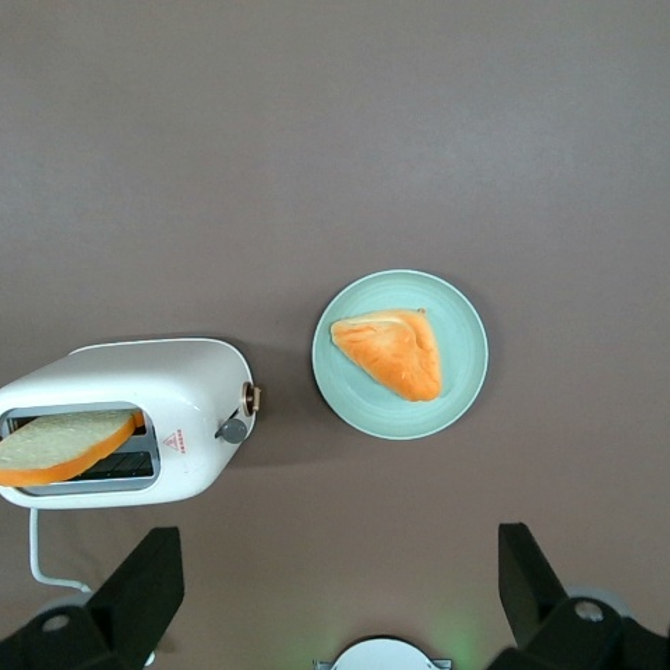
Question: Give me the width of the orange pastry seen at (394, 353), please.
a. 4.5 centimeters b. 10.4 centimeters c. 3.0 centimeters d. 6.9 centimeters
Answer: b

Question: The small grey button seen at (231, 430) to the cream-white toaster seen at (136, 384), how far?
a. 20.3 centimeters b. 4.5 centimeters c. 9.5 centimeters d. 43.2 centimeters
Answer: c

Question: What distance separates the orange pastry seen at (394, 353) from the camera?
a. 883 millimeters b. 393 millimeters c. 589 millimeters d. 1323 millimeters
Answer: c

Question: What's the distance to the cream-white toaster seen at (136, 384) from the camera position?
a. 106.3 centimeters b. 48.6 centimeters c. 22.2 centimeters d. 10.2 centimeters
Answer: b

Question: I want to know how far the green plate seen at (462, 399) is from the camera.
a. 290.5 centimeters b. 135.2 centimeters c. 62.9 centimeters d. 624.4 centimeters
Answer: c

